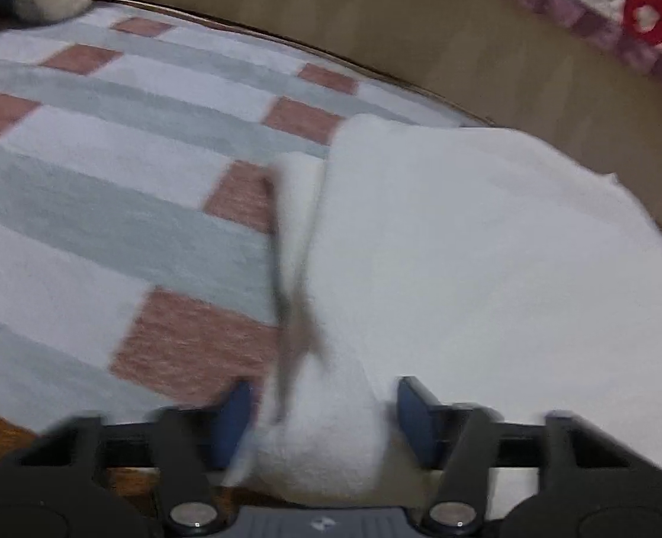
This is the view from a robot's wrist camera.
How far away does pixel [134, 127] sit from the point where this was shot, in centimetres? 29.1 centimetres
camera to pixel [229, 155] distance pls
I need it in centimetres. 30.4 centimetres
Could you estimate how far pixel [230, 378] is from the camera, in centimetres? 18.8 centimetres
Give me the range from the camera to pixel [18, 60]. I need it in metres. 0.318 metres
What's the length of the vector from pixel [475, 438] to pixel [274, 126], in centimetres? 31.9 centimetres
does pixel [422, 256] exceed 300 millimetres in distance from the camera no
